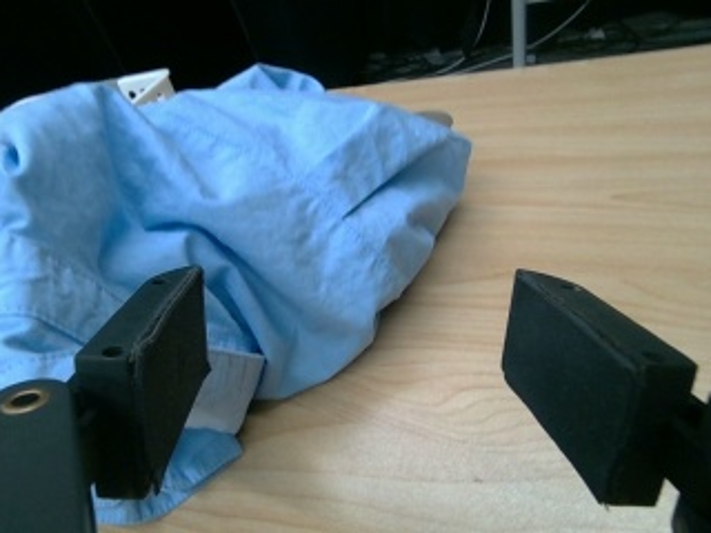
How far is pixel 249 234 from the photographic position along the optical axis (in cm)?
18.6

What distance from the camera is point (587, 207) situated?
0.27m

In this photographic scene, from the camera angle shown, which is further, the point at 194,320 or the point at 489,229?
the point at 489,229

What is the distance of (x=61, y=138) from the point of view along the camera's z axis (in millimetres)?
154

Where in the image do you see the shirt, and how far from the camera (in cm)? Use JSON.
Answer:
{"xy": [209, 212], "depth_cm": 18.1}

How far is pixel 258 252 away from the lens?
0.19 metres

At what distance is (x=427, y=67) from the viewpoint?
1942mm

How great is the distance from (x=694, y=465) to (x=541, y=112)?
0.33 m

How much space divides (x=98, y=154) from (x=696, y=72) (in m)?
0.37

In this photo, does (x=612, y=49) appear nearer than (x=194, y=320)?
No

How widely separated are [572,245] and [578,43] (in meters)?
1.84

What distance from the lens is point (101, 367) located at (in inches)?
2.47

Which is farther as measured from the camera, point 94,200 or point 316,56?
point 316,56

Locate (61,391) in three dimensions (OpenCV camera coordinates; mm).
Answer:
(-40, 17, 62)

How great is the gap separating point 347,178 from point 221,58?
4.588ft

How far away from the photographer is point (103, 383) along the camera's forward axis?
0.208 feet

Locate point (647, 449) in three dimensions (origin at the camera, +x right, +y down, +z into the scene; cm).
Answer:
(4.1, 2.6, 7.1)

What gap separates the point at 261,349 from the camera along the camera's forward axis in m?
0.21
